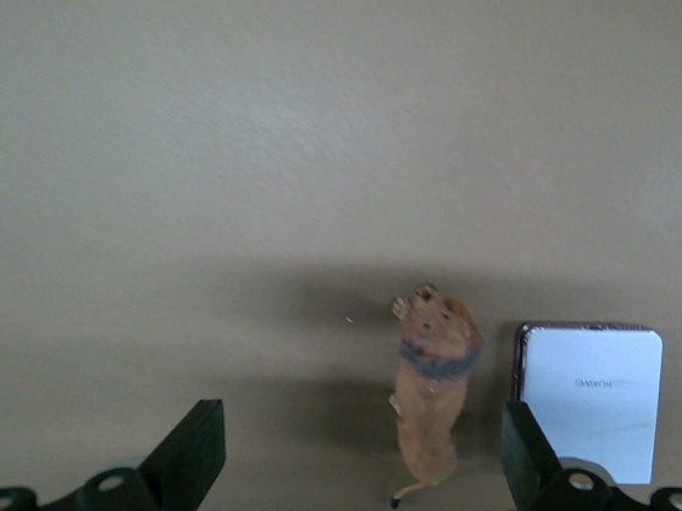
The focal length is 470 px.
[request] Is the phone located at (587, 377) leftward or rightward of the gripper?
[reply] right
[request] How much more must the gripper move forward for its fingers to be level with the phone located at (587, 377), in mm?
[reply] 79 millimetres
